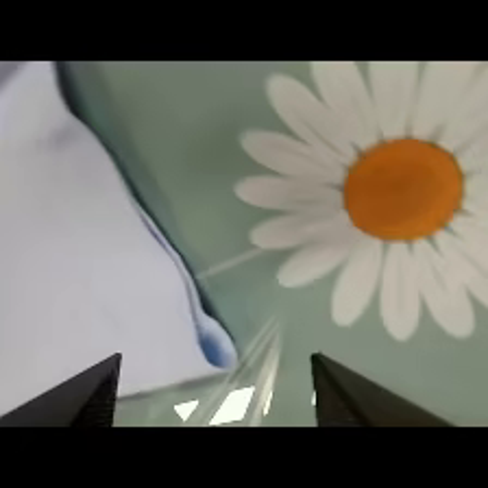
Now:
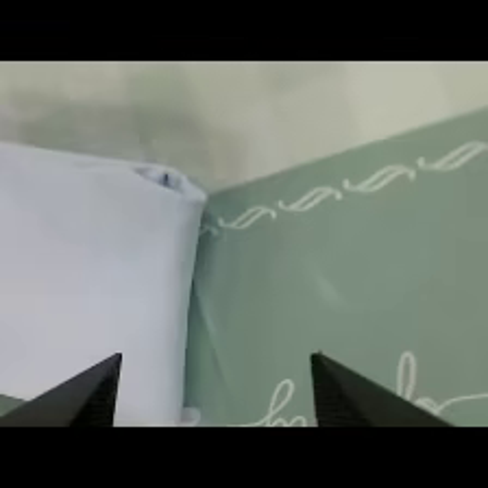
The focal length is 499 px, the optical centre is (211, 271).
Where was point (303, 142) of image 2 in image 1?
out of view
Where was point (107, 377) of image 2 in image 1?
on the gripper
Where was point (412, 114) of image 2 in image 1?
out of view
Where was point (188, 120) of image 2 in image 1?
out of view
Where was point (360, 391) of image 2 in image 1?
on the gripper
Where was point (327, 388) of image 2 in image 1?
on the gripper
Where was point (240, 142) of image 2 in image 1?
out of view
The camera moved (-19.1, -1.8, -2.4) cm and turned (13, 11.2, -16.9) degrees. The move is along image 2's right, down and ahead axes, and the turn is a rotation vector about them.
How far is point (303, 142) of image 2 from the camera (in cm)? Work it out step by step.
Same point in image 1: out of view, so can't triangulate
Depth ≈ 27.1 cm
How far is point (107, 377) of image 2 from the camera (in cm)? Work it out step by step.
Same point in image 1: it moves with the camera, so can't triangulate
Depth ≈ 17.3 cm
